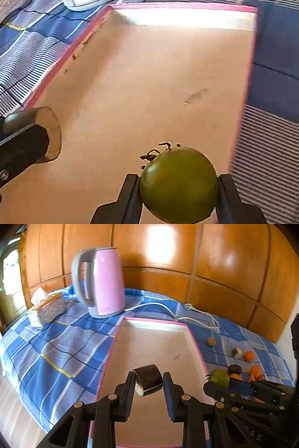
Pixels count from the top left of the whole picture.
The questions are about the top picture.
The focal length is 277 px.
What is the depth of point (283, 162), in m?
0.192
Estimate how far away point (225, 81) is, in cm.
24.8
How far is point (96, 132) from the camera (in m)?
0.235
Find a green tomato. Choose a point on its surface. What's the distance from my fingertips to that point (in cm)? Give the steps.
Where the fingertips would meet: pixel (180, 184), depth ≈ 12.9 cm
Green tomato: pixel (179, 185), depth ≈ 10.7 cm
Ahead = object depth − fingertip depth = 10.7 − 12.9 = -2.2 cm
Right of the fingertips ≈ 0.0 cm
Down from the fingertips ≈ -0.6 cm
Total distance = √(ahead² + right² + down²) = √((-2.2)² + 0.0² + (-0.6)²) = 2.3 cm
